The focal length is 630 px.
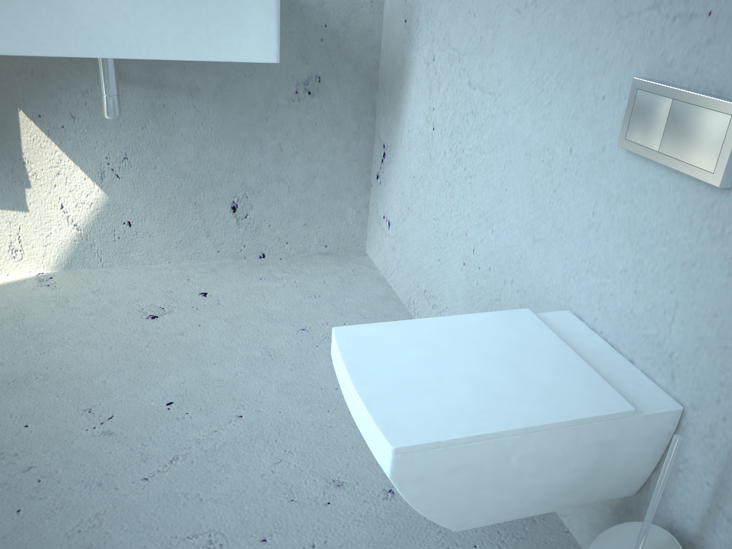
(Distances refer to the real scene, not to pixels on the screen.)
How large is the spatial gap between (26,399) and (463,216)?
1.07 metres

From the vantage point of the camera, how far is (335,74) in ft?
6.40

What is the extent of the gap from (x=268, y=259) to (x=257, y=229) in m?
0.11

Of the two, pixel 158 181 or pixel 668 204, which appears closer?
pixel 668 204

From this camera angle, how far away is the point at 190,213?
2008 mm

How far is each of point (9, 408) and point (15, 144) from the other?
0.80 meters

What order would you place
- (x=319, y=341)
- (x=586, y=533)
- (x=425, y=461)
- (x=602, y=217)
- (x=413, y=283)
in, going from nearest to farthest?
1. (x=425, y=461)
2. (x=602, y=217)
3. (x=586, y=533)
4. (x=319, y=341)
5. (x=413, y=283)

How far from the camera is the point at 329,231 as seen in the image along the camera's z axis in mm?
2180

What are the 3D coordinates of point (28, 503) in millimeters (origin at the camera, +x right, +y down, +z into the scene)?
(-606, 412, 1139)

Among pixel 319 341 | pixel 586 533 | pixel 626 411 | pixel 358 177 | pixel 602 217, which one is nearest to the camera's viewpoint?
pixel 626 411

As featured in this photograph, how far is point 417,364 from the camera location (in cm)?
91

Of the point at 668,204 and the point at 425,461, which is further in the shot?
the point at 668,204

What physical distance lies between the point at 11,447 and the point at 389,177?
1230mm

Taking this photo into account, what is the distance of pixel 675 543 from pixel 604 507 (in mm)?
212

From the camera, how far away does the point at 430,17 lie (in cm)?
160

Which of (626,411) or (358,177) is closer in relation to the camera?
(626,411)

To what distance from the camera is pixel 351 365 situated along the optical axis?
35.3 inches

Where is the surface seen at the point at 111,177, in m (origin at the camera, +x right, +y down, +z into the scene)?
(-0.76, -0.29, 1.89)

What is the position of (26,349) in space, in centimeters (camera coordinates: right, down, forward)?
(-84, 19, 157)

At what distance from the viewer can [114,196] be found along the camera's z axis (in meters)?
1.91

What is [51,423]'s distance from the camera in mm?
1334

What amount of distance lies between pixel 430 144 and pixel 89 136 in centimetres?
98

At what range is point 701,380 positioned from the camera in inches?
33.5
